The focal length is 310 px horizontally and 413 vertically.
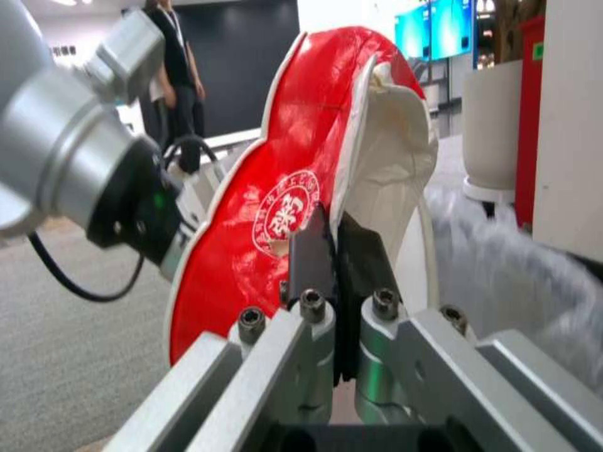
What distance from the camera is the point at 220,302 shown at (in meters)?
0.147

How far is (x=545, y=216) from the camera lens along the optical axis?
1018 millimetres

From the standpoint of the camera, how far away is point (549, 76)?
93.4 centimetres

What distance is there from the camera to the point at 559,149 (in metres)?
0.942

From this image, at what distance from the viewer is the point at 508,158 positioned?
1.393 metres

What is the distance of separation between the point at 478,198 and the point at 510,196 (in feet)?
0.446

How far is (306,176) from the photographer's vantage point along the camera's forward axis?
14.9 cm

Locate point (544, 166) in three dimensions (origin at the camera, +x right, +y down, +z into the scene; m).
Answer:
(0.792, -0.146, 0.989)

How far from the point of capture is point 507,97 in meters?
1.323

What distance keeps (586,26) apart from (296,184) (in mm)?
1104

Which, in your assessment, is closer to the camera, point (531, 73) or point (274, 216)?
point (274, 216)

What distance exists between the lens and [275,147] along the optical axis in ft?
0.547

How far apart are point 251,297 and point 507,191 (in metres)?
1.633

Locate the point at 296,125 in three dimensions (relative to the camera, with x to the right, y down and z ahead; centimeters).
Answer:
(-0.3, -4.0, 16.1)

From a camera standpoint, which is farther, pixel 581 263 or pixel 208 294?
pixel 581 263

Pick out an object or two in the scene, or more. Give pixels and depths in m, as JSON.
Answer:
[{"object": "red cup", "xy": [276, 206], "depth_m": 0.152}]

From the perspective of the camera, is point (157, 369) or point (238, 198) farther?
point (157, 369)

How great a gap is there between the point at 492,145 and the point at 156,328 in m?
1.533
